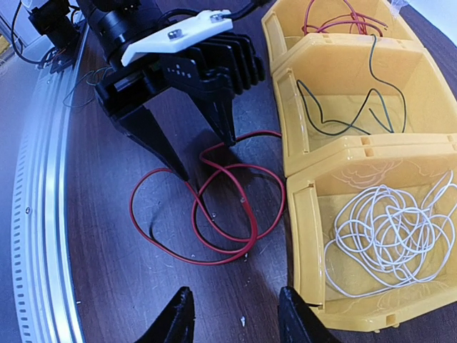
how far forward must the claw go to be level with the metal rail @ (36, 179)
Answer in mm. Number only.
189
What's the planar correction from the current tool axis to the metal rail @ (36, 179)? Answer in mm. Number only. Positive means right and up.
-298, -40
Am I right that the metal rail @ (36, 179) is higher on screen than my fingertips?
yes
